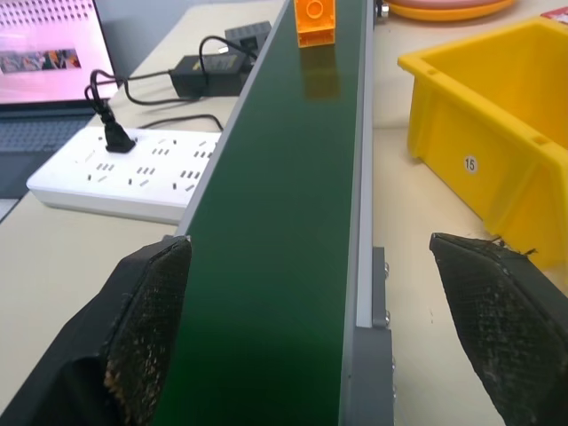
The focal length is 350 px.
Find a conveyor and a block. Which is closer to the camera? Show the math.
Conveyor: at (275, 231), depth ≈ 16.5 cm
Block: at (316, 17), depth ≈ 28.0 cm
Compare the depths: 16.5 < 28.0
Closer: conveyor
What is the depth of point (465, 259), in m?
0.083
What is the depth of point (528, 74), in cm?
27.0
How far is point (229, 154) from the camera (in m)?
0.213
